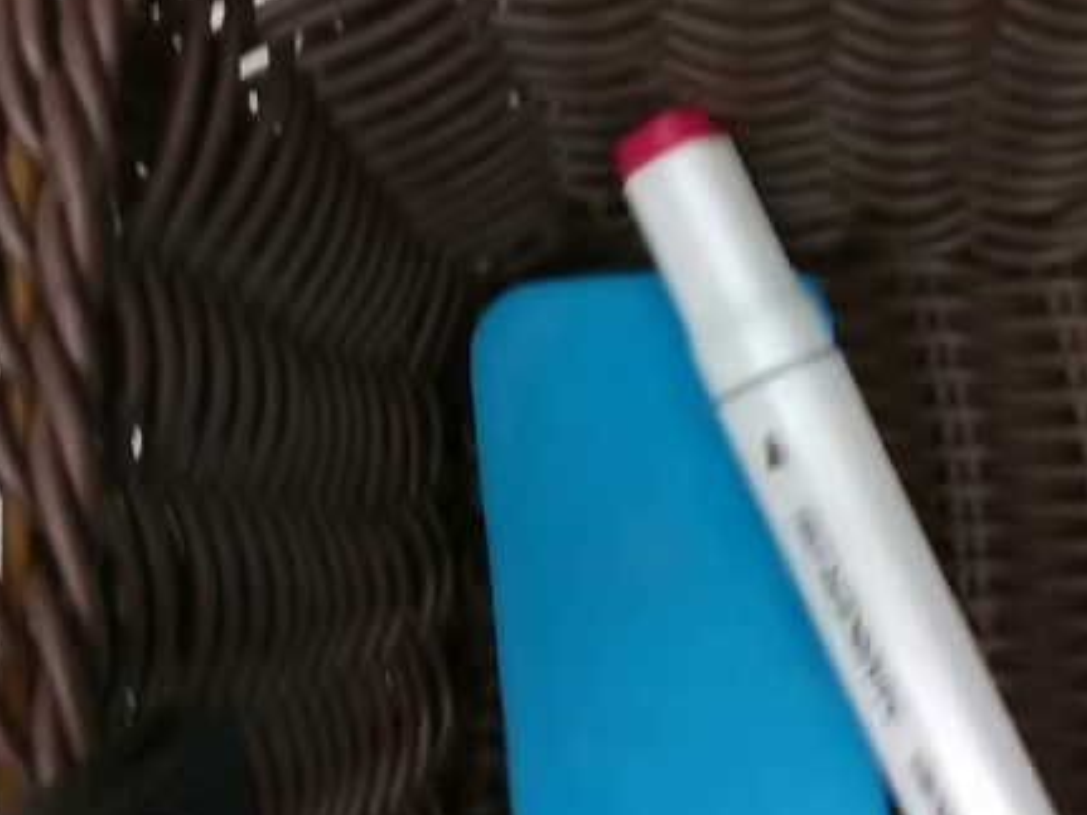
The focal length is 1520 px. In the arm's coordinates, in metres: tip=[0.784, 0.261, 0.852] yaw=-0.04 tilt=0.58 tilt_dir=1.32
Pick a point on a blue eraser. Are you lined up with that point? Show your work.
Blue eraser: pixel (634, 692)
Going straight down, the gripper lands at: (634, 679)
Gap right in the picture ≈ 0.000 m
Gap up in the picture ≈ -0.002 m
Picture right, in the arm's axes = (cos(yaw), sin(yaw)) = (cos(-0.04), sin(-0.04)) = (0.999, -0.040)
Picture up, in the arm's axes = (-sin(yaw), cos(yaw)) = (0.040, 0.999)
Move = gap right × picture right + gap up × picture up = 0.000 × (0.999, -0.040) + (-0.002) × (0.040, 0.999) = (0.000, -0.002) m
Target = tip + move = (0.784, 0.261) + (0.000, -0.002) = (0.784, 0.259) m
Distance to move = √(0.000² + (-0.002)²) = 0.002 m
Lined up (within 0.02 m)? 0.002 < 0.02, so yes
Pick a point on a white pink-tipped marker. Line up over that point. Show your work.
White pink-tipped marker: pixel (838, 543)
Going straight down, the gripper lands at: (634, 679)
Gap right in the picture ≈ 0.030 m
Gap up in the picture ≈ 0.021 m
Picture right, in the arm's axes = (cos(yaw), sin(yaw)) = (cos(-0.04), sin(-0.04)) = (0.999, -0.040)
Picture up, in the arm's axes = (-sin(yaw), cos(yaw)) = (0.040, 0.999)
Move = gap right × picture right + gap up × picture up = 0.030 × (0.999, -0.040) + 0.021 × (0.040, 0.999) = (0.031, 0.020) m
Target = tip + move = (0.784, 0.261) + (0.031, 0.020) = (0.815, 0.281) m
Distance to move = √(0.031² + 0.020²) = 0.037 m
Lined up already (within 0.02 m)? 0.037 ≥ 0.02, so no
